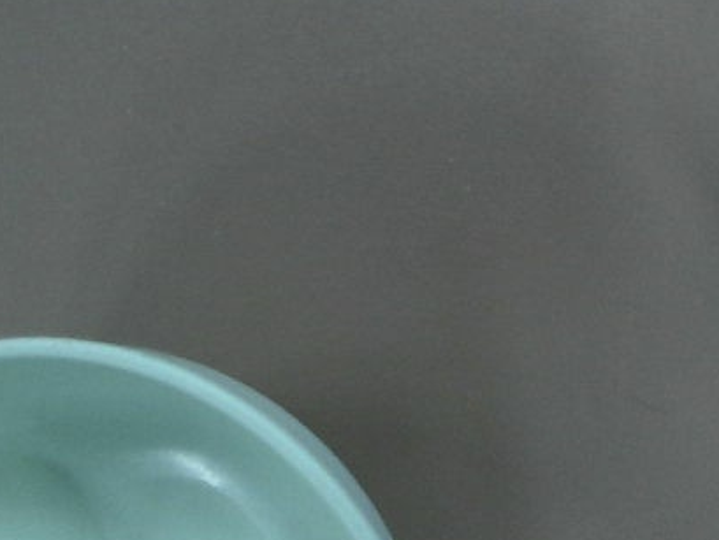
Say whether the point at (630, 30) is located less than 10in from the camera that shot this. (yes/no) yes
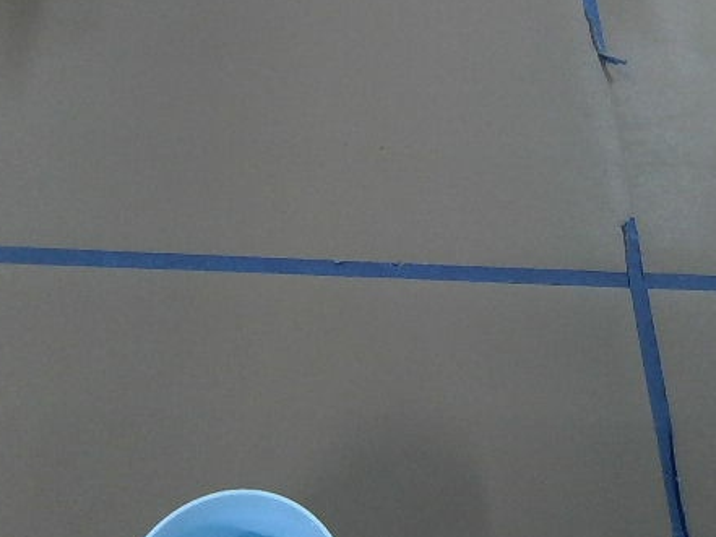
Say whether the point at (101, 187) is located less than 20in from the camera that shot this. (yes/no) yes
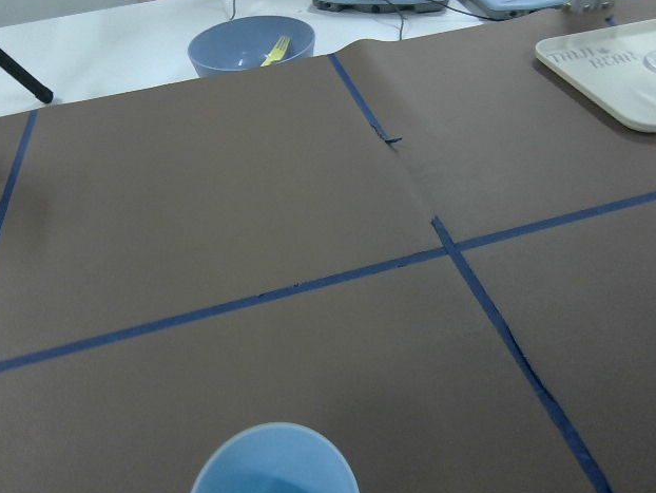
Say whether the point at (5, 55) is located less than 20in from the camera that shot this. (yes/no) no
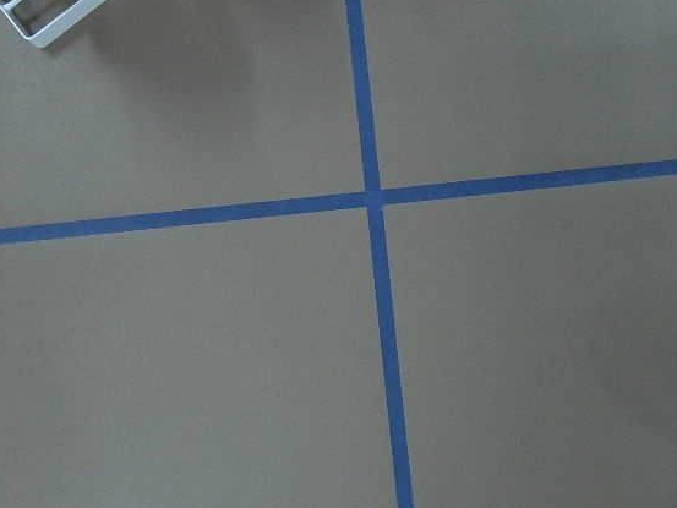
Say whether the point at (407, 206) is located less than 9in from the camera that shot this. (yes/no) no
